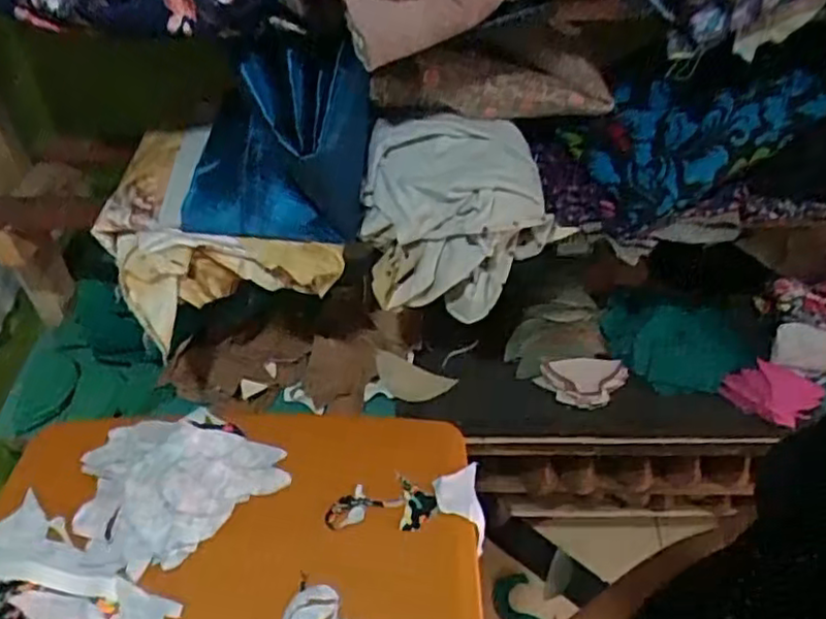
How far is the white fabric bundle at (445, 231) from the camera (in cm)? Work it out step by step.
Edges: (461, 116), (462, 323)
True size ≈ 21.6 cm
Apparent size = √((462 − 461)² + (323 − 116)²) = 207 px
Focal length ≈ 710 px
Depth = focal length × true size ÷ apparent size = 710 × 21.6 ÷ 207 = 74.1 cm
